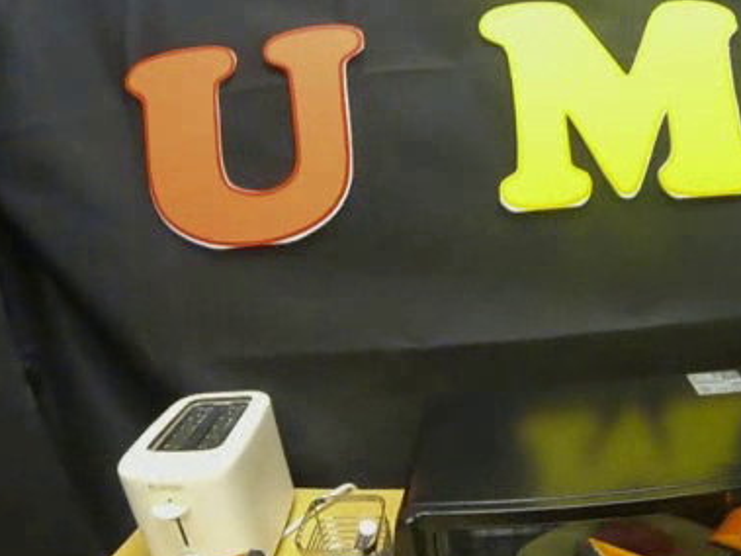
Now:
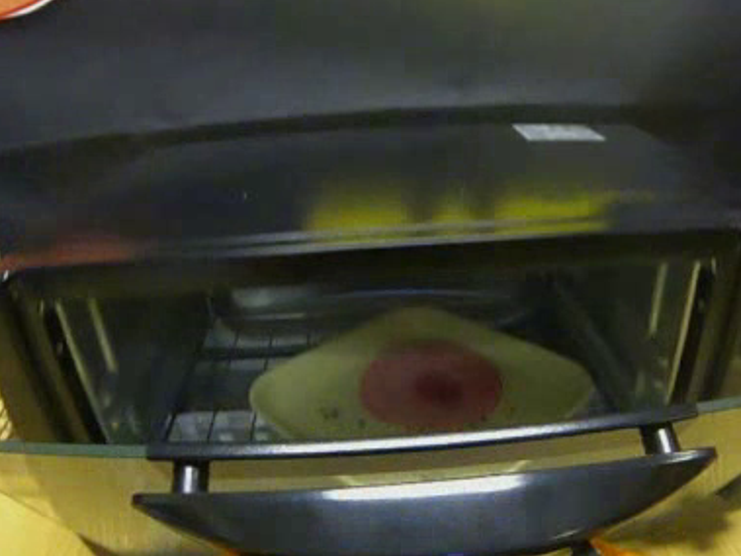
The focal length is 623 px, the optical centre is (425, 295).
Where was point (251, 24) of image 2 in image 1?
[474, 259]
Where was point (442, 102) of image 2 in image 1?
[629, 321]
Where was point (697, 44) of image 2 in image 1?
out of view
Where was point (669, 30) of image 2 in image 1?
out of view
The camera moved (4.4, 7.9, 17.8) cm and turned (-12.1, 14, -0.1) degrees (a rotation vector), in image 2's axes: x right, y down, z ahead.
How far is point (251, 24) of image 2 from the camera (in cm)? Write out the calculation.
Match in image 1: (474, 259)
Lens distortion: too large to triangulate
Depth by eye ≈ 47.3 cm
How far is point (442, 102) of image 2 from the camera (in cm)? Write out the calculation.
Match in image 1: (629, 321)
Lens distortion: too large to triangulate
Depth by eye ≈ 52.8 cm
